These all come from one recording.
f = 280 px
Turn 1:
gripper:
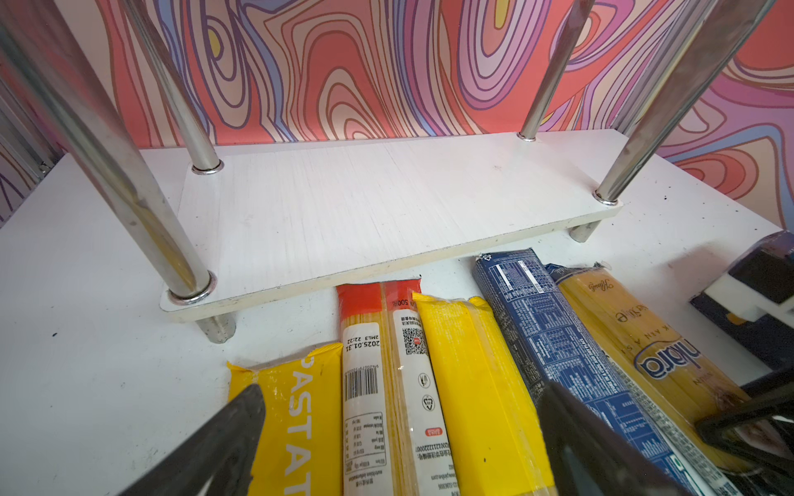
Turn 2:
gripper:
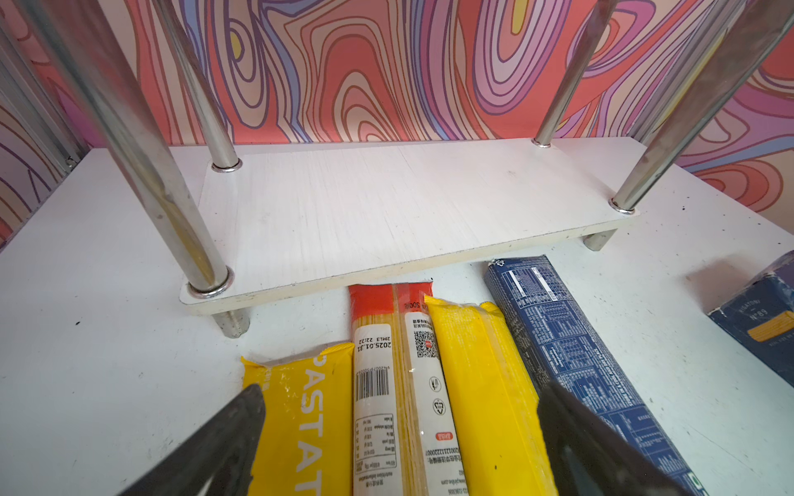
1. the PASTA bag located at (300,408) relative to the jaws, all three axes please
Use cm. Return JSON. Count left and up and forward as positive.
{"left_cm": 6.8, "up_cm": -9.9, "forward_cm": 6.6}
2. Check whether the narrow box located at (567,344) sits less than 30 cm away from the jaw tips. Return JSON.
{"result": true}
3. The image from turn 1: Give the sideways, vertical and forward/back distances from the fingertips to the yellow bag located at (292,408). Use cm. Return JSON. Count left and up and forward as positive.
{"left_cm": 7.4, "up_cm": -9.8, "forward_cm": 6.6}
